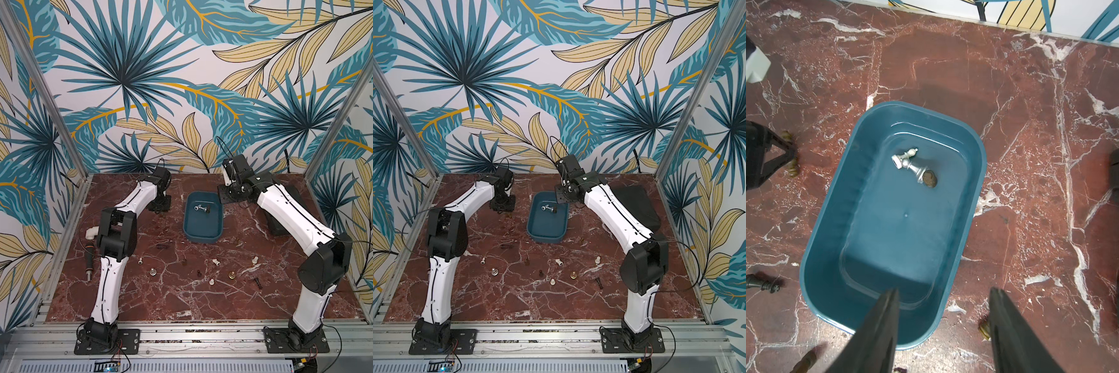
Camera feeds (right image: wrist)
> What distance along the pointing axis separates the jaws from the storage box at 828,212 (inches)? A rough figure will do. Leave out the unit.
6
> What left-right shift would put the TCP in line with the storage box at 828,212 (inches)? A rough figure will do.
left: 5
